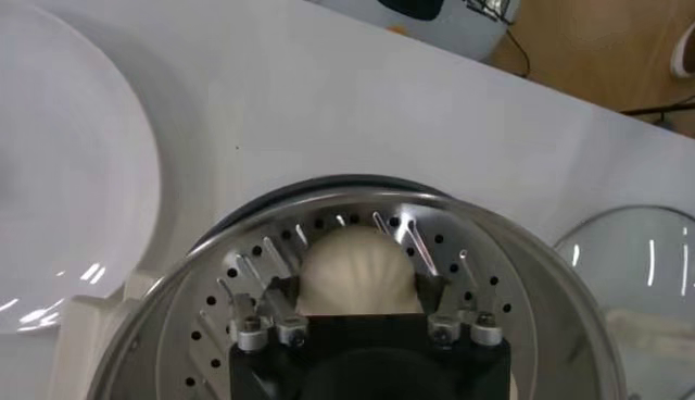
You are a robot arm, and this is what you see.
Are the camera and the surface at column 255, row 241 separated by more than 10 centimeters?
A. Yes
B. No
A
Are the camera and the surface at column 231, row 85 separated by more than 70 centimeters?
A. Yes
B. No
B
Are the camera and the surface at column 203, row 282 separated by more than 42 centimeters?
A. Yes
B. No
B
Are the camera and the surface at column 634, row 91 separated by more than 80 centimeters?
A. No
B. Yes
B
Are the camera and the surface at column 342, row 29 separated by more than 20 centimeters?
A. Yes
B. No
A
Are the camera and the surface at column 67, row 220 separated by more than 74 centimeters?
A. No
B. Yes
A
how far is it the surface at column 231, row 85 to the surface at column 634, row 91
A. 290 centimeters
B. 29 centimeters
C. 135 centimeters
D. 63 centimeters
C
